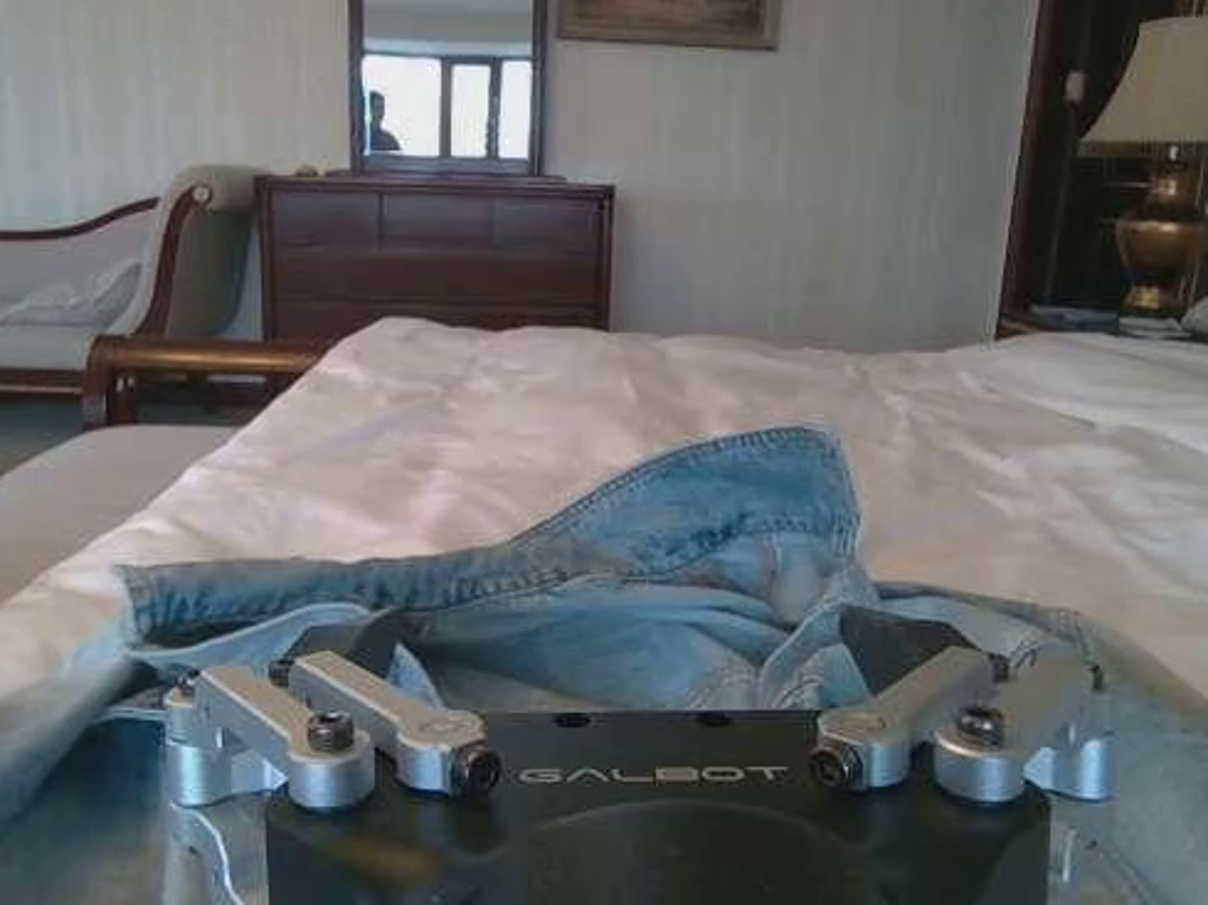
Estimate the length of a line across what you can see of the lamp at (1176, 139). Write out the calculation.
Real span ≈ 57.0 cm
Edge pixels: (1149, 24), (1203, 249)
Span in the image = √((1203 − 1149)² + (249 − 24)²) = 231 px
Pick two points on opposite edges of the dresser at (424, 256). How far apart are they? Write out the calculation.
Real span ≈ 113.8 cm
Edge pixels: (262, 263), (609, 250)
Span in the image = √((609 − 262)² + (263 − 250)²) = 347 px
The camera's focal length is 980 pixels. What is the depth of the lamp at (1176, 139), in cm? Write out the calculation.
Distance = focal length × real span / span in the image = 980 × 57.0 / 231 = 241.8 cm
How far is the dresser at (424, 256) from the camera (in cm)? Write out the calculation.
Distance = focal length × real span / span in the image = 980 × 113.8 / 347 = 321.4 cm
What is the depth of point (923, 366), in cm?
169.4
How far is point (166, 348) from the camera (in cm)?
176.7
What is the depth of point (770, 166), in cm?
366.8
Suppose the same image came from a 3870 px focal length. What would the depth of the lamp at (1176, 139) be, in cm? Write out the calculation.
Distance = focal length × real span / span in the image = 3870 × 57.0 / 231 = 954.9 cm
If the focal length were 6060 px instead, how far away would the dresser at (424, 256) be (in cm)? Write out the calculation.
Distance = focal length × real span / span in the image = 6060 × 113.8 / 347 = 1987.4 cm
